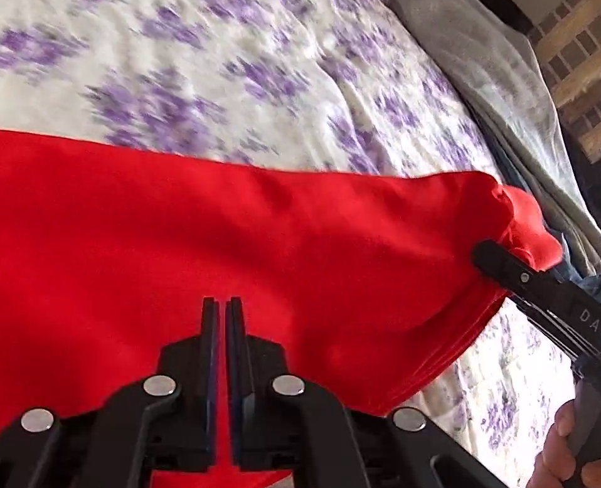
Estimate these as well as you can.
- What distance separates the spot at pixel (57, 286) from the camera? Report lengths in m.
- 0.126 meters
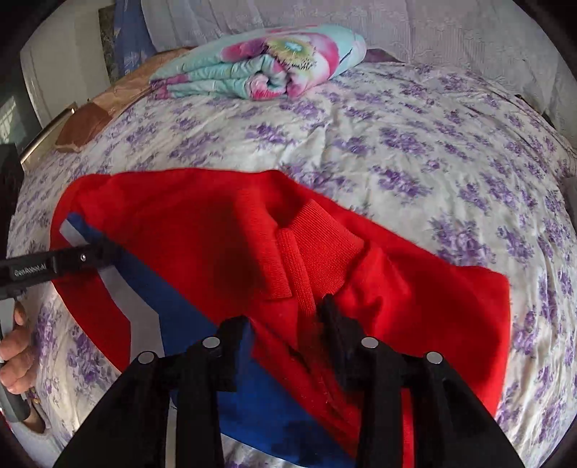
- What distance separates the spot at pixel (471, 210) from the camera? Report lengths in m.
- 0.178 meters
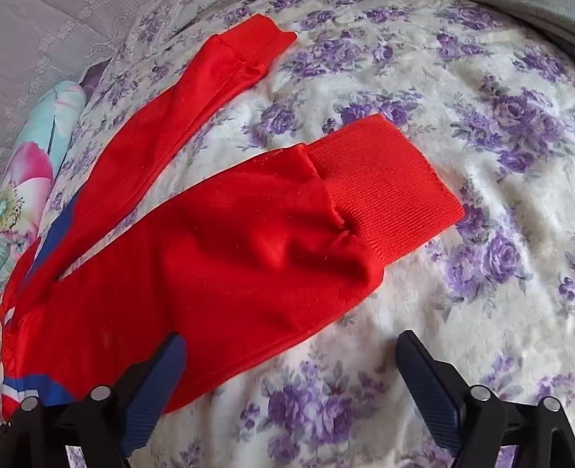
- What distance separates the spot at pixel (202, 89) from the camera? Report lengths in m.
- 0.227 meters
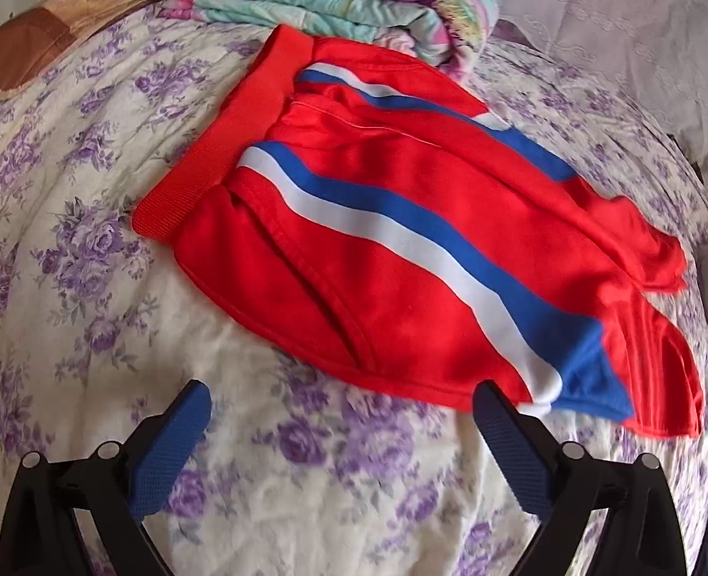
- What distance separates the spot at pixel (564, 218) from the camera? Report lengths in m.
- 0.230 meters
